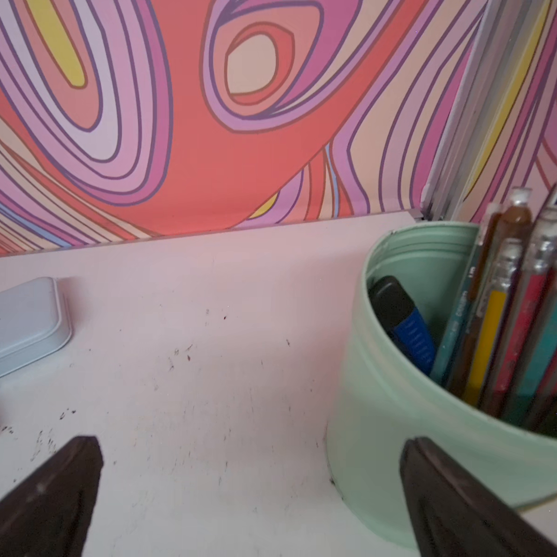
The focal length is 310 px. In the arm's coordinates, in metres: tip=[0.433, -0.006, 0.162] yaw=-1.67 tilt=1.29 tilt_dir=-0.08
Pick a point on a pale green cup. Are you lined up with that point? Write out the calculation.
Pale green cup: at (523, 469)
Where the gripper would land if it went straight down: (267, 553)
Gap right in the image: about 0.084 m
Gap up in the image: about 0.000 m
Image right, in the arm's axes = (cos(yaw), sin(yaw)) = (cos(-1.67), sin(-1.67)) = (-0.099, -0.995)
Image up, in the arm's axes = (-sin(yaw), cos(yaw)) = (0.995, -0.099)
Move = gap right * image right + gap up * image up = 0.084 * (-0.099, -0.995) + 0.000 * (0.995, -0.099) = (-0.008, -0.084) m
Goal = tip + move = (0.433, -0.006) + (-0.008, -0.084) = (0.425, -0.090) m
Distance to move = sqrt((-0.008)^2 + (-0.084)^2) = 0.084 m
Lined up (within 0.02 m)? 0.084 >= 0.02, so no
